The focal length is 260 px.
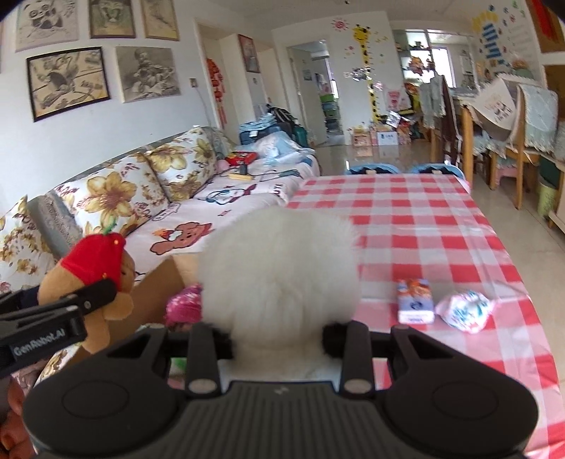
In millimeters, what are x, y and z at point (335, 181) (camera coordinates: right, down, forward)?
(180, -222, 850)

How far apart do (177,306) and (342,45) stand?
13.286 ft

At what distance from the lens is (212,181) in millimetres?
1497

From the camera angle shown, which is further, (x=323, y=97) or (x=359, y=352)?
(x=323, y=97)

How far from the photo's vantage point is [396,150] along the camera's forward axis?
3125 mm

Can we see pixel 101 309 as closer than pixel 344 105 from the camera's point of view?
Yes

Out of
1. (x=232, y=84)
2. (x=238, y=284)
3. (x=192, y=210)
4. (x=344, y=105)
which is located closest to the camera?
(x=238, y=284)

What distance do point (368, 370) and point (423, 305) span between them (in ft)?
0.92

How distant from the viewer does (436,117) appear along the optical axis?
1.65 metres

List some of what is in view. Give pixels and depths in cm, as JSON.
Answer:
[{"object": "white plush", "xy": [278, 268], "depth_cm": 9.3}, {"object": "cardboard box", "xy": [159, 286], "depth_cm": 37.9}]

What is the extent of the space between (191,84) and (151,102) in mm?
480

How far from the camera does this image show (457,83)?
3.26 m

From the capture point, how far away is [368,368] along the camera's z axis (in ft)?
0.21

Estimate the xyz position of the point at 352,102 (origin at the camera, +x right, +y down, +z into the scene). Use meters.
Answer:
(1.034, -2.132, 3.334)

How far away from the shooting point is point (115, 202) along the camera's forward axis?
90.2cm

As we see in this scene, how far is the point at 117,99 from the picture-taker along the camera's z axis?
1.09 meters

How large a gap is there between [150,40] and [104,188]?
1.20 meters

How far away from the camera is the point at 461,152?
1509 mm
